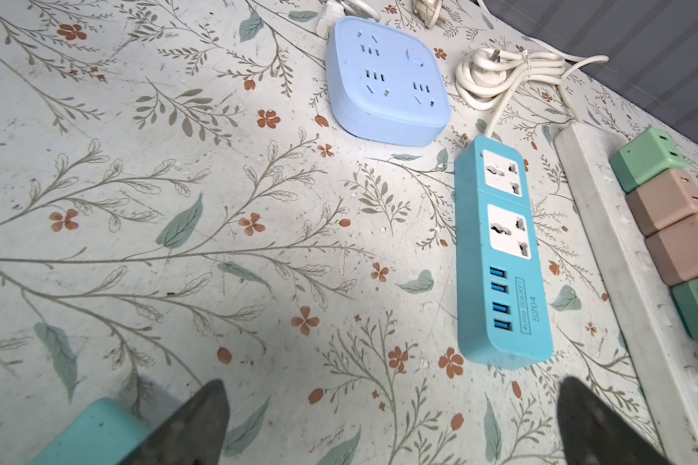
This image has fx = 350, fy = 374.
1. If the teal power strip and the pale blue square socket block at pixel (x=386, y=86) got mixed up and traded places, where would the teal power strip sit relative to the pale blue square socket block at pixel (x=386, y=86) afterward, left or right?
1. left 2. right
1
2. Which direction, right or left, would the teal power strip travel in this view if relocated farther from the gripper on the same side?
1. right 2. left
1
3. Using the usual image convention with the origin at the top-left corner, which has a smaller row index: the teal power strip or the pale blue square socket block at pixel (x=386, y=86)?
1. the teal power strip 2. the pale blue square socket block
2
